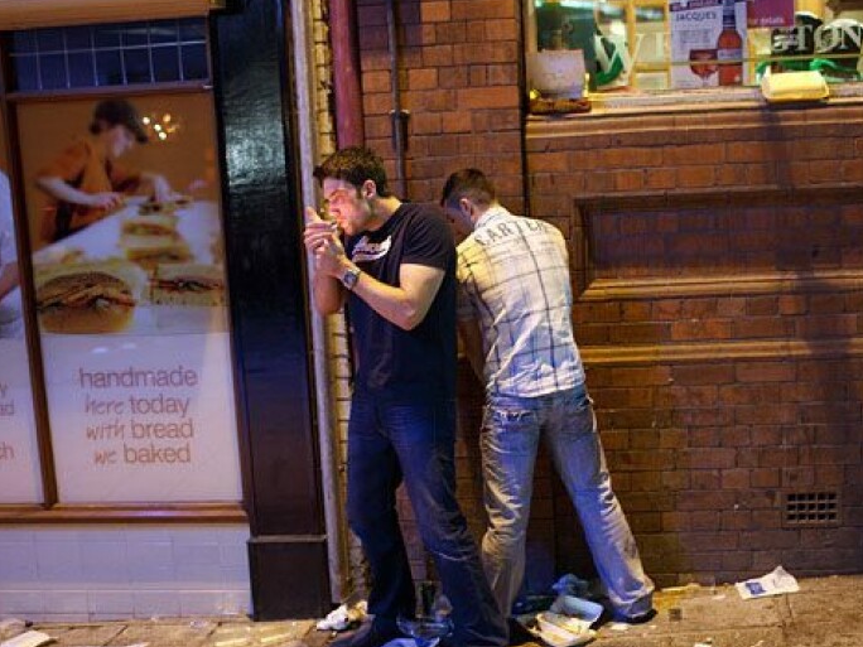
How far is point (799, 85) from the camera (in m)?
5.926
